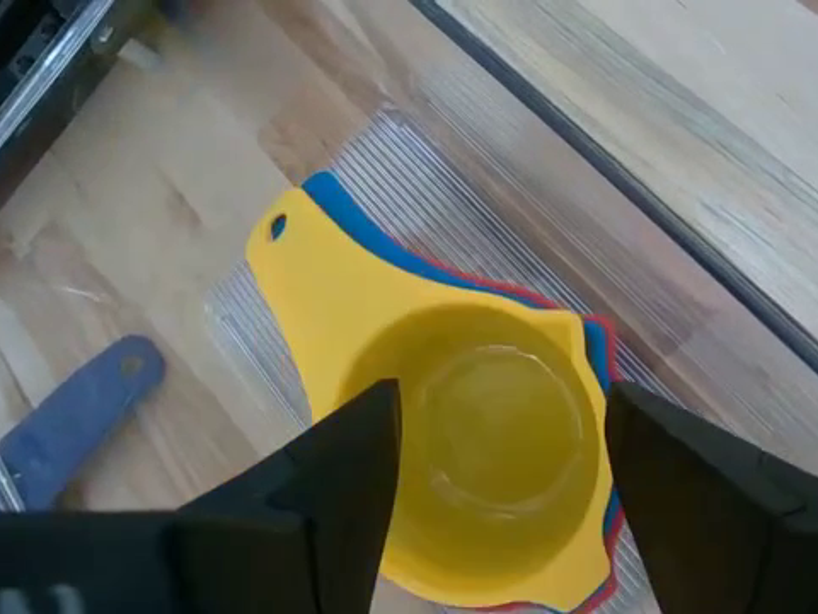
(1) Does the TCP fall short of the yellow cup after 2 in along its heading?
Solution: No
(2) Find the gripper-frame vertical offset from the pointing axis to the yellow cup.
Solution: Down 2.3 in
